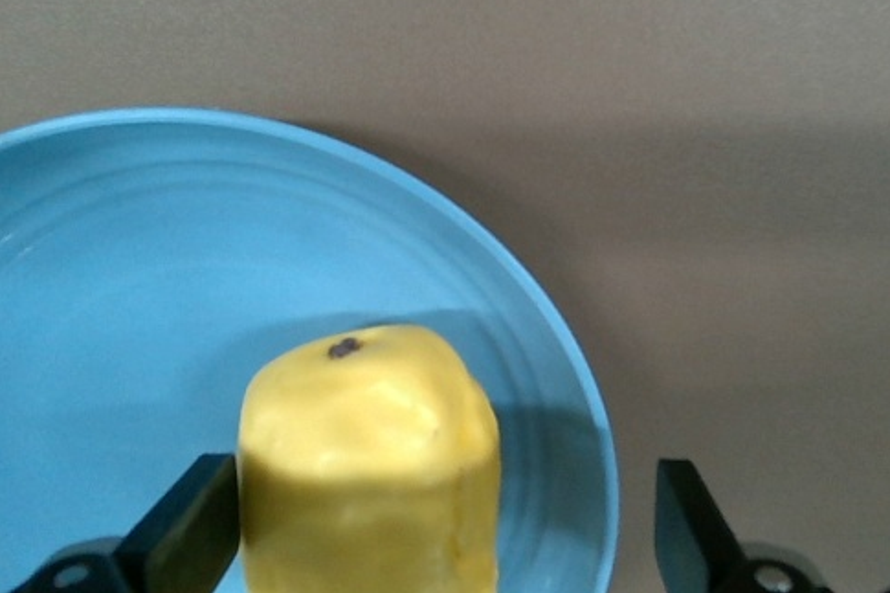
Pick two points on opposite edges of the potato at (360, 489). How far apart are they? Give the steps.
Actual span ≈ 5.5 cm
Edge pixels: (239, 489), (500, 489)
Span in pixels = 500 − 239 = 261 px
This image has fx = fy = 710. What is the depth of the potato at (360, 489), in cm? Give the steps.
Distance = focal length × actual span ÷ span in pixels = 710 × 5.5 ÷ 261 = 15.0 cm
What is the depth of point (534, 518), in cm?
18.6
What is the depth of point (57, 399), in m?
0.182
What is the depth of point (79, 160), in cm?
15.8
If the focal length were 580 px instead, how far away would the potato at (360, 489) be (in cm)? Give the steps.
Distance = focal length × actual span ÷ span in pixels = 580 × 5.5 ÷ 261 = 12.2 cm
